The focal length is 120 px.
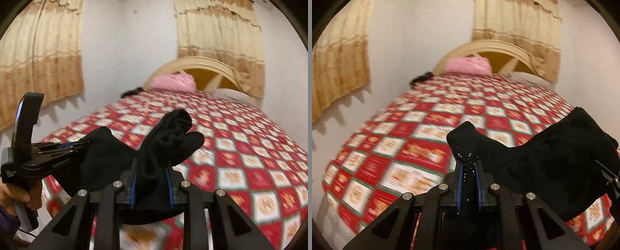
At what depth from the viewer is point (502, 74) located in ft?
5.144

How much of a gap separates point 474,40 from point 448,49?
428 mm

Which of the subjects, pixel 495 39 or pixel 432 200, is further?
pixel 495 39

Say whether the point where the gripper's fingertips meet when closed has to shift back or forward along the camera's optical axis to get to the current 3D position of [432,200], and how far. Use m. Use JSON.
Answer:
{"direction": "back", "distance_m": 0.062}

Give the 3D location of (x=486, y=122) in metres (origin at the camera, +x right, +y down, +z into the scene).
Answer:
(0.071, -0.038, 0.432)

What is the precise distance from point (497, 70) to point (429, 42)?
1.178 metres

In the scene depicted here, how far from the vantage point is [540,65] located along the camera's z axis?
1.345 m

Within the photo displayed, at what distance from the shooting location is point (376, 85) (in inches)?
42.68

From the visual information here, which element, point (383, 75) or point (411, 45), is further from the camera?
point (411, 45)

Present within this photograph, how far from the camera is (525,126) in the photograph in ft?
1.399

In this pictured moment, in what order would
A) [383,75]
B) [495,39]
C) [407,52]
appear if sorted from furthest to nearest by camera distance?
[407,52] → [495,39] → [383,75]

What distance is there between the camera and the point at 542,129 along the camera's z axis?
42.3 cm

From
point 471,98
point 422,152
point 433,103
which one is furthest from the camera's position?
point 471,98

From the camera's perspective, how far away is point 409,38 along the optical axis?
1353 millimetres

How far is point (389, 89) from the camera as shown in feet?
4.485

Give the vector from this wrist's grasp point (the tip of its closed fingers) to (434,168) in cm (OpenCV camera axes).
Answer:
(-7.7, 5.0, 13.6)

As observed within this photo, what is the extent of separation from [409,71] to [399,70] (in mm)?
248

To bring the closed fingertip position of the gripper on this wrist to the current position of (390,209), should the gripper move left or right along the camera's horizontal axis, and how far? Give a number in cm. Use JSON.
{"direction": "left", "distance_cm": 4.5}

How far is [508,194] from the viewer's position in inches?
2.92

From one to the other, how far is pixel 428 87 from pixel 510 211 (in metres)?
0.954

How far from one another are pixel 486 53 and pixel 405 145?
168.1 centimetres

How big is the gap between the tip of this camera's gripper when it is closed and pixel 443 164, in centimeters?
16.5

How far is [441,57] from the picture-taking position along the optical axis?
154.4 centimetres

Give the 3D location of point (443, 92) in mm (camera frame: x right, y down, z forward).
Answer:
(-161, -267, 743)

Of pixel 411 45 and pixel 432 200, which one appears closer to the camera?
pixel 432 200

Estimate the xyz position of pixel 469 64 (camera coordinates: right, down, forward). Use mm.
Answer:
(18, -822, 1251)

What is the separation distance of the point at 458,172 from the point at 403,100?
688mm
